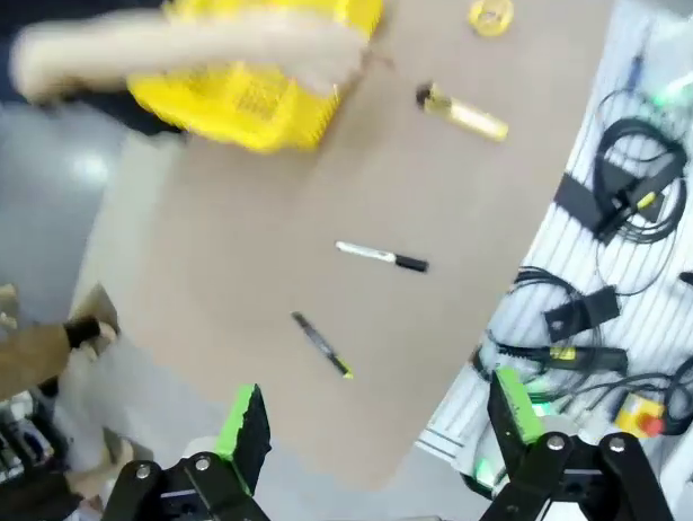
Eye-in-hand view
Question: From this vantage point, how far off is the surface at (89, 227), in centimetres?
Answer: about 189.9 cm

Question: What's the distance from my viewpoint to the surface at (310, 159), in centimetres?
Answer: about 61.2 cm

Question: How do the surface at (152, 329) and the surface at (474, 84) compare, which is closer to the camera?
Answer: the surface at (474, 84)

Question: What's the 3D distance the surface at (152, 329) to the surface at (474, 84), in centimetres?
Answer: about 69.4 cm

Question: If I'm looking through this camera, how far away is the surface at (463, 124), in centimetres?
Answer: about 55.7 cm

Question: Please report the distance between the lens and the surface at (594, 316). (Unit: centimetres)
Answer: about 61.9 cm

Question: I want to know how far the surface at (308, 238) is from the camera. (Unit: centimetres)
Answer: about 61.7 cm

